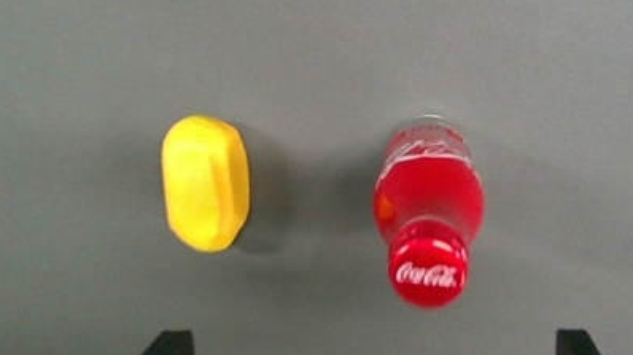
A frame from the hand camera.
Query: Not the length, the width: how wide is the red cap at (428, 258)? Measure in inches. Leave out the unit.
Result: 1.0
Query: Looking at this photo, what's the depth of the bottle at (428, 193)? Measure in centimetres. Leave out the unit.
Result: 23.8
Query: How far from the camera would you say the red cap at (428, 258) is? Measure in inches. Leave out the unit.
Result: 7.8
